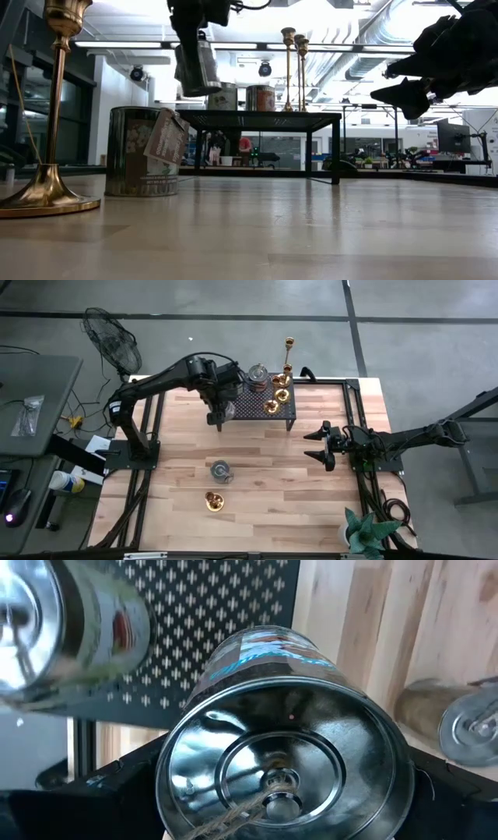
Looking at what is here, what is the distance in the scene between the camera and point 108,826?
2.43 inches

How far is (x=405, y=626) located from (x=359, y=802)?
0.292 meters

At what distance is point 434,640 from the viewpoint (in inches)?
11.74

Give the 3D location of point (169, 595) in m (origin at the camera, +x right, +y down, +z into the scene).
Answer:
(-0.059, -0.078, 0.182)

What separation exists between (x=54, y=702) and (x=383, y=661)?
12.77 inches

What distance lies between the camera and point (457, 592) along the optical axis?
0.941 ft

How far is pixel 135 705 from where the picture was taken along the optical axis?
0.199 metres

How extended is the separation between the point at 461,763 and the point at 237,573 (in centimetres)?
26.5

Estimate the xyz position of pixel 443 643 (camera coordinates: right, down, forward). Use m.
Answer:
(0.231, -0.072, 0.298)

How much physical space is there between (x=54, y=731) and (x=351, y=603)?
44.1 centimetres

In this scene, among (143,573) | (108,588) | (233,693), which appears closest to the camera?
(233,693)

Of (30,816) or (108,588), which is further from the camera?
(108,588)

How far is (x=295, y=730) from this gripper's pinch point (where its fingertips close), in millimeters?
40

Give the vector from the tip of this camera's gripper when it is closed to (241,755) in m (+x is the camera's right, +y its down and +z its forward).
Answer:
(-0.013, -0.004, -0.037)

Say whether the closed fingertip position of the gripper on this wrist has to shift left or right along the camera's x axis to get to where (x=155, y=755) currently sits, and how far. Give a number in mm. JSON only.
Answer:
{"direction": "left", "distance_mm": 41}

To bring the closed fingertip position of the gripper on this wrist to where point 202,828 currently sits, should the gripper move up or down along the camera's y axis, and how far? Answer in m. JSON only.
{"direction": "down", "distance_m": 0.018}

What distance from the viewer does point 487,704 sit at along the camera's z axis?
0.224 m

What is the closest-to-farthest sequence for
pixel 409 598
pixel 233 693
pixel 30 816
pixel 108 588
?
pixel 30 816 < pixel 233 693 < pixel 108 588 < pixel 409 598

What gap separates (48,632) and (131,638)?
2.29 inches

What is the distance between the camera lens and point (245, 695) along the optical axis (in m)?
0.067

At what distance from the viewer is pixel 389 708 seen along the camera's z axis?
31.8 cm

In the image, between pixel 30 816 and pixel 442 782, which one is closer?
pixel 30 816

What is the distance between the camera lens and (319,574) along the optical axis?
0.296 m

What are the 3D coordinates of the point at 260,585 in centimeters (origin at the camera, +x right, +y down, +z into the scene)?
(0.7, -8.3, 17.6)

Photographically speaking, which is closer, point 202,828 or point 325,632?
point 202,828

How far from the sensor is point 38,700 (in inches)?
4.97
